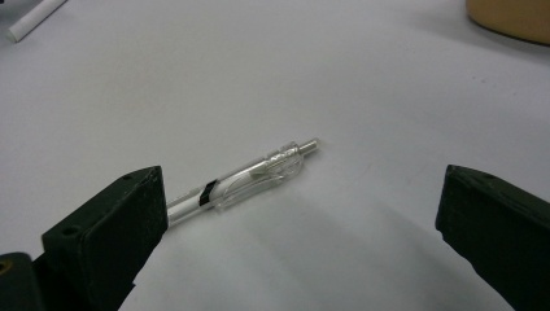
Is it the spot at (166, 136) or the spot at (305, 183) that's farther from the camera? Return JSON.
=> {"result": "spot at (166, 136)"}
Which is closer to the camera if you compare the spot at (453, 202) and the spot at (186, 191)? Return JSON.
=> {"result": "spot at (453, 202)"}
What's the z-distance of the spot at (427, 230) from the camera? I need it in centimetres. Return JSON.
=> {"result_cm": 11.6}
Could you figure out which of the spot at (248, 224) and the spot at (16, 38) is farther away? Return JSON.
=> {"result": "spot at (16, 38)"}
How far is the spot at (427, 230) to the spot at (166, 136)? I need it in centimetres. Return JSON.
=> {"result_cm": 15.0}
